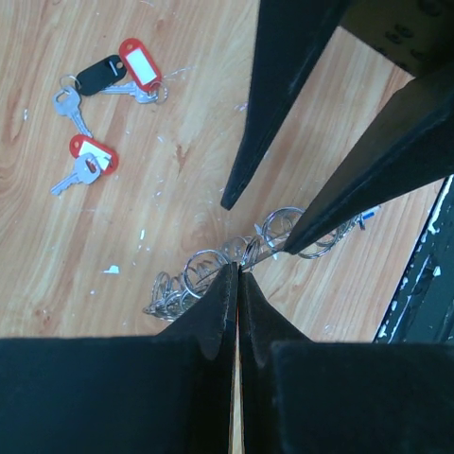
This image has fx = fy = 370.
[INFO] width across the red-headed key located at <135, 57>: 2.2 cm
[INFO] the black-tagged key located at <106, 71> width, estimated: 2.3 cm
[INFO] the red-headed key located at <135, 57> longest visible dimension: 4.9 cm
[INFO] longest side of the black-tagged key located at <106, 71>: 4.4 cm
[INFO] distance camera to the black-tagged key located at <106, 71>: 31.1 cm
